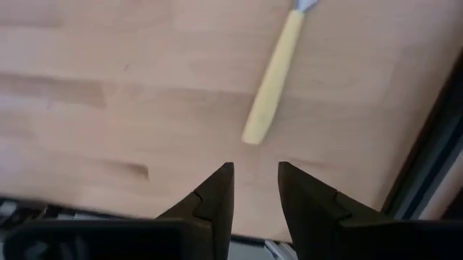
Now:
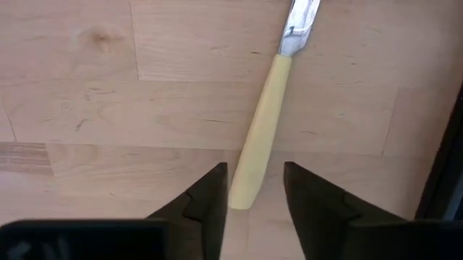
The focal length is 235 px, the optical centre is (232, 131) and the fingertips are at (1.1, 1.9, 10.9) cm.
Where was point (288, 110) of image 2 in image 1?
[298, 61]
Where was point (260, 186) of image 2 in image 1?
[269, 128]
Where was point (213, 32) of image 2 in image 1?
out of view
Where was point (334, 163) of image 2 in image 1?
[336, 112]
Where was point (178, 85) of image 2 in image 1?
[207, 34]
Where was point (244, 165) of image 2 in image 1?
[257, 107]
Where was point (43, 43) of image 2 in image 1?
out of view
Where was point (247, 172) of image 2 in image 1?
[258, 114]
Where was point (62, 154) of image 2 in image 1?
[113, 91]
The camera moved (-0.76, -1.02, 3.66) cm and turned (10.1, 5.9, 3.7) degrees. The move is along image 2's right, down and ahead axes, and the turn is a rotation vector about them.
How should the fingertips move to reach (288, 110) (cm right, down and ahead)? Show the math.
Same point in image 1: (298, 61)
Lens distortion: small
Without the rotation = (298, 61) rotated by (-10.1, -5.9, -3.7) degrees = (268, 102)
Disparity in x = 268 − 288 = -20 px
Pixels from centre = 268 − 232 = 36 px
Depth = (focal length × move right − pixels from centre × move ahead) / disparity = (235 × (-0.76) − 36 × 3.66) / (-20) = (-178.6 − 131.76) / (-20) = -310.36 / (-20) = 15.5 cm
Right of the camera = (x − centre x) × depth / focal length = (288 − 232) × 15.5 / 235 = 3.7 cm
Down from the camera = (y − centre y) × depth / focal length = (110 − 131) × 15.5 / 235 = -1.4 cm
Offset = (right, down, depth) − fingertips = (3.7, -1.4, 15.5) − (1.1, 1.9, 10.9) = (2.6, -3.3, 4.6) cm
Would closing now pinch that exact spot? no
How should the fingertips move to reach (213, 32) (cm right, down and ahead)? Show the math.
Same point in image 1: out of view, so can't triangulate
Depth ≈ 14.7 cm
Right of the camera = (x − centre x) × depth / focal length = (213 − 232) × 14.7 / 235 = -1.2 cm
Down from the camera = (y − centre y) × depth / focal length = (32 − 131) × 14.7 / 235 = -6.2 cm
Offset = (right, down, depth) − fingertips = (-1.2, -6.2, 14.7) − (1.1, 1.9, 10.9) = (-2.3, -8.1, 3.8) cm
Would closing now pinch that exact spot? no
